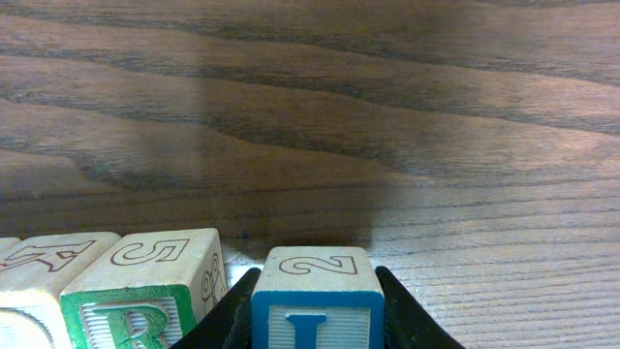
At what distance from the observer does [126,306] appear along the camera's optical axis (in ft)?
0.240

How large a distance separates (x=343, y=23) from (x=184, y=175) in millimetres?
65

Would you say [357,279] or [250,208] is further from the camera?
[250,208]

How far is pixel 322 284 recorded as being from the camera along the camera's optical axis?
7.6cm

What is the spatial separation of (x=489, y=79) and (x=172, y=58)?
93mm

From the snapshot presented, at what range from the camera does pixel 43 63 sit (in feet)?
0.280

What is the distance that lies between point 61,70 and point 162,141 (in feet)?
0.105

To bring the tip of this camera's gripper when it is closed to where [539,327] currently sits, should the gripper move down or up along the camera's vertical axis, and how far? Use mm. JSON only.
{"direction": "down", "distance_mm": 26}

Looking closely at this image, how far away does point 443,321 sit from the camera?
11.7cm

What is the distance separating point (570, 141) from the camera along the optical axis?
0.102m

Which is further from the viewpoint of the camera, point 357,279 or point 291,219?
point 291,219

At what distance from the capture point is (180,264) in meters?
0.081

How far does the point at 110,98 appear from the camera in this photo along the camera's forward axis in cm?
8.9

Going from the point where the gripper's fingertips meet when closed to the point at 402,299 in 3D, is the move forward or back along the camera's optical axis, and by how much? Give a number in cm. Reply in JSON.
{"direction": "back", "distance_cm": 2.3}

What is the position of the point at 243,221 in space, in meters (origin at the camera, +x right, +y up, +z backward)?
(-0.022, -0.015, -0.101)

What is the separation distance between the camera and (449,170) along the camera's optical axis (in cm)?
10.2

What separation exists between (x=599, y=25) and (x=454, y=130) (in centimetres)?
5.1

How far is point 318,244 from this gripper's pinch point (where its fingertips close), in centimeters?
1.5

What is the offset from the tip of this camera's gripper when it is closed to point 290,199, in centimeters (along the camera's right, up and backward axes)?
(-0.6, 2.6, -0.5)

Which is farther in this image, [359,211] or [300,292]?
[359,211]

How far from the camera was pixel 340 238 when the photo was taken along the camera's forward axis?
10.5cm

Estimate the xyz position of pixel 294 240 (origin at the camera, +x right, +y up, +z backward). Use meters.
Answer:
(-0.006, -0.022, -0.104)

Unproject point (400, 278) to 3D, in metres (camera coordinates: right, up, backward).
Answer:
(0.031, -0.037, -0.111)

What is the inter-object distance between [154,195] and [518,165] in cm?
11.7

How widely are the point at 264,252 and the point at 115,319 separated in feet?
0.146
